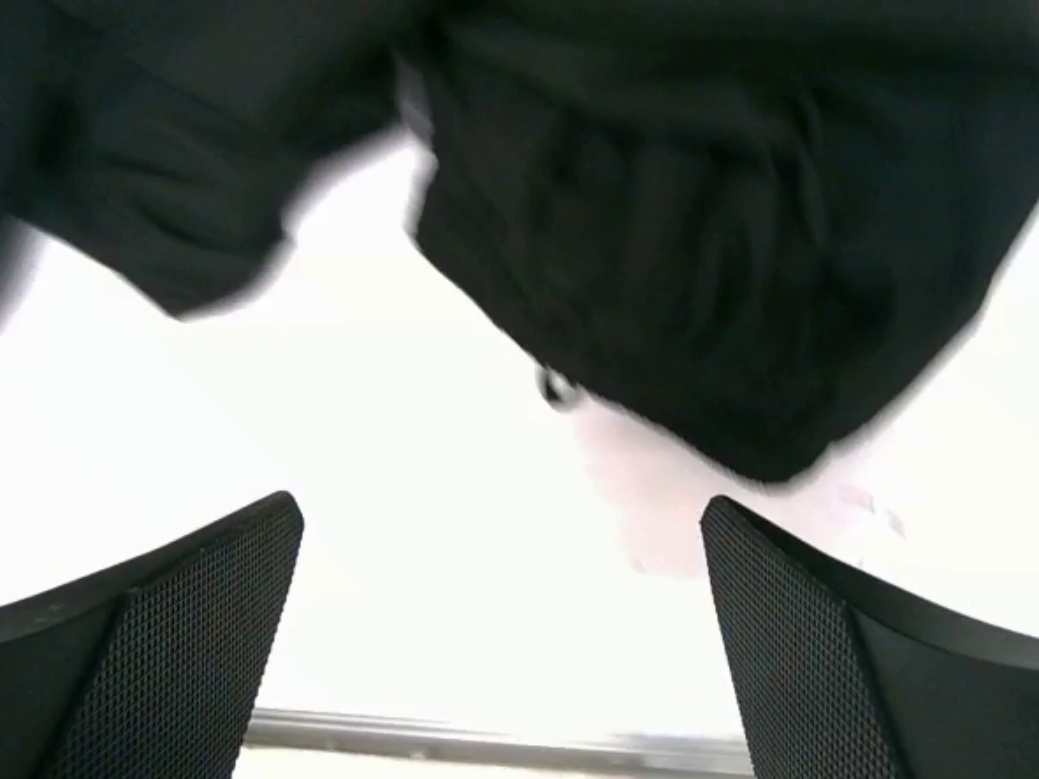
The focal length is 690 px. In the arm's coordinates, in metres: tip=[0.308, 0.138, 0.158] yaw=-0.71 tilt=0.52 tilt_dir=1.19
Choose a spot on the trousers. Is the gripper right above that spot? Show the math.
Trousers: pixel (668, 231)
Going straight down, the gripper lands at: (570, 353)
Error right in the picture ≈ 0.033 m
Error up in the picture ≈ 0.046 m
Picture right, in the arm's axes = (cos(yaw), sin(yaw)) = (cos(-0.71), sin(-0.71)) = (0.758, -0.652)
Picture up, in the arm's axes = (-sin(yaw), cos(yaw)) = (0.652, 0.758)
Move = error right × picture right + error up × picture up = 0.033 × (0.758, -0.652) + 0.046 × (0.652, 0.758) = (0.055, 0.013) m
Target = tip + move = (0.308, 0.138) + (0.055, 0.013) = (0.363, 0.151) m
Length of the move = √(0.055² + 0.013²) = 0.057 m
Lined up (within 0.02 m)? 0.057 ≥ 0.02, so no
